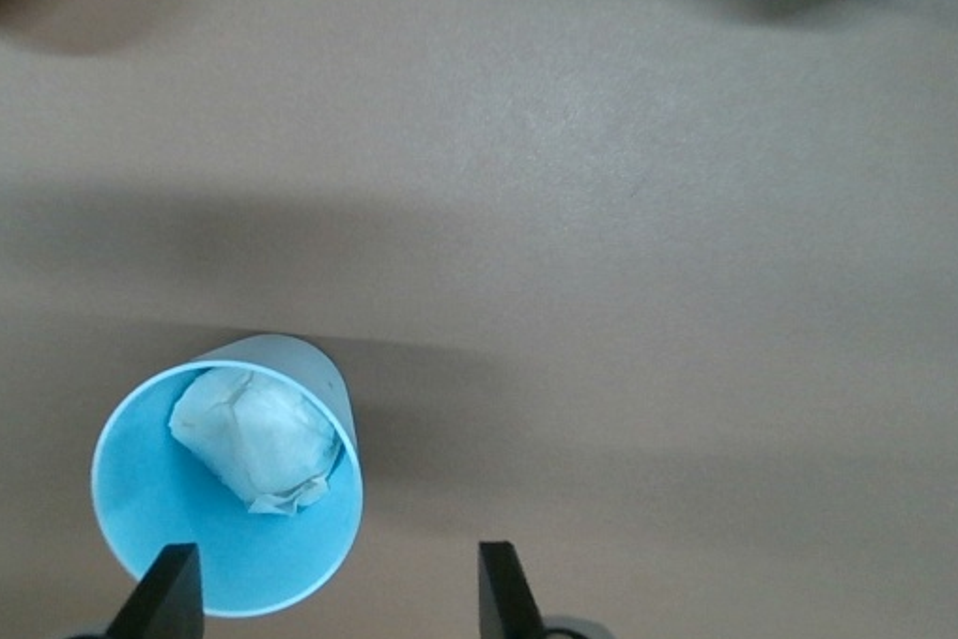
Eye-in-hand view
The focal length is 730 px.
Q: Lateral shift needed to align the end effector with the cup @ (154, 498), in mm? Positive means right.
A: -63
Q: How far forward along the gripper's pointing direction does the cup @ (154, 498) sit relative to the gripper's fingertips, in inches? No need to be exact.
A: 3
